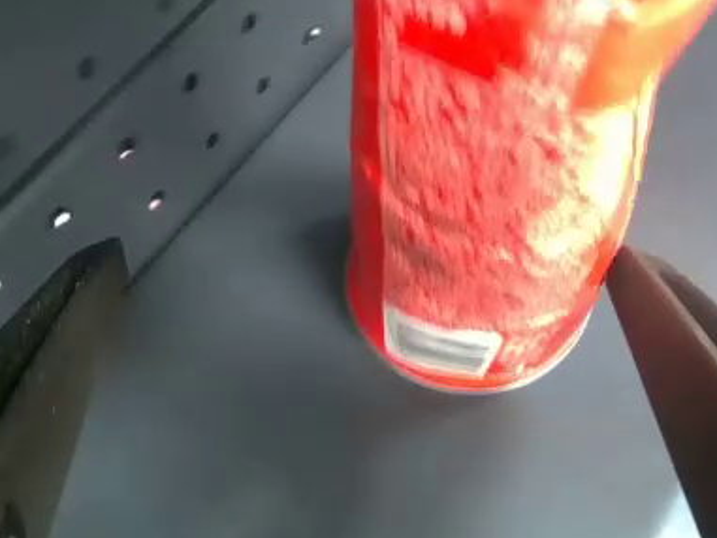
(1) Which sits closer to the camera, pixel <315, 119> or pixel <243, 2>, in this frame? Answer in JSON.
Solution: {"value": "pixel <243, 2>"}
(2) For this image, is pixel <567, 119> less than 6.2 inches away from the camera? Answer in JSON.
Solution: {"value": true}
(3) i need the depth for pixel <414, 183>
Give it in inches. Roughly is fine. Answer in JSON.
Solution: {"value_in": 4}
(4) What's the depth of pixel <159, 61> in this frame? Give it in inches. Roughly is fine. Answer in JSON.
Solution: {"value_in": 6}
